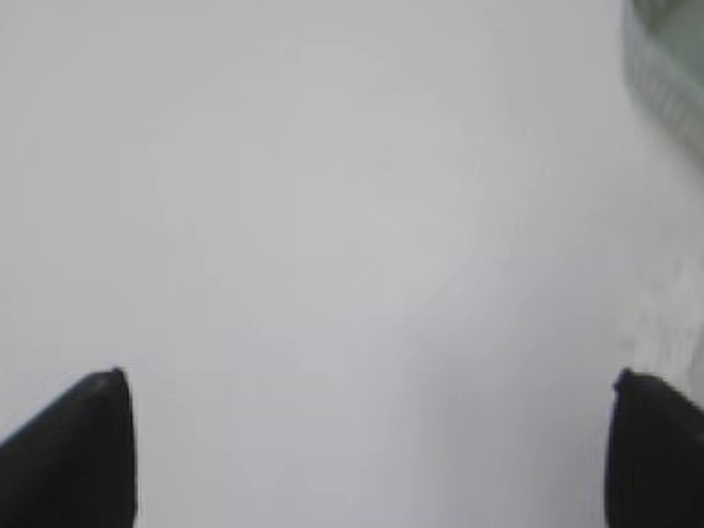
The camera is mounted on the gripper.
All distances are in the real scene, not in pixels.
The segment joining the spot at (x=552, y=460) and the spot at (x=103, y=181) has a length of two hundred sixty-six millimetres.
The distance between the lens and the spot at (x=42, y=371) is four hundred fifty-seven millimetres.
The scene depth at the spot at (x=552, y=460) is four hundred ten millimetres.
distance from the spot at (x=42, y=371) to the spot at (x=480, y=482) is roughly two hundred twenty-seven millimetres
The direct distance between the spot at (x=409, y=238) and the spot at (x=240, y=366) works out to one hundred five millimetres.
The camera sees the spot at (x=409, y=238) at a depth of four hundred thirty-four millimetres.
